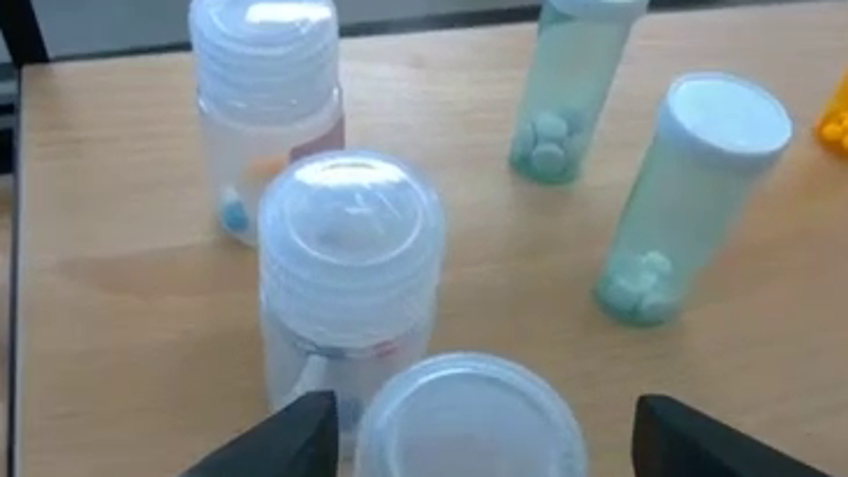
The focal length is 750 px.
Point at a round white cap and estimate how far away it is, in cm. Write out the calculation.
Location: (721, 119)
Endpoints: (667, 92), (781, 149)
Size in the image = √((781 - 667)² + (149 - 92)²) = 127 px
Physical size ≈ 2.6 cm
Depth = focal length × physical size / size in the image = 750 × 2.6 / 127 = 15.4 cm
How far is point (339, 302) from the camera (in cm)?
12.7
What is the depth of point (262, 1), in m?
0.162
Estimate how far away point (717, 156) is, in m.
0.152
